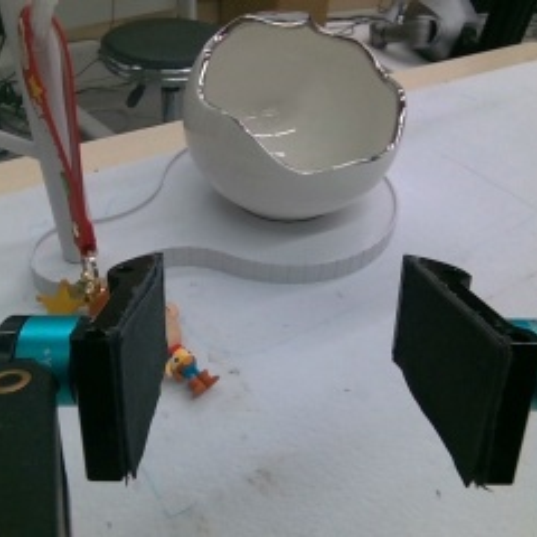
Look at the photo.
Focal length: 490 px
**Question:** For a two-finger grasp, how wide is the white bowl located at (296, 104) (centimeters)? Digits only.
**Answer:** 12.6

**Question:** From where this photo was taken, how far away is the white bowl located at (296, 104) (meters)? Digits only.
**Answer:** 0.344

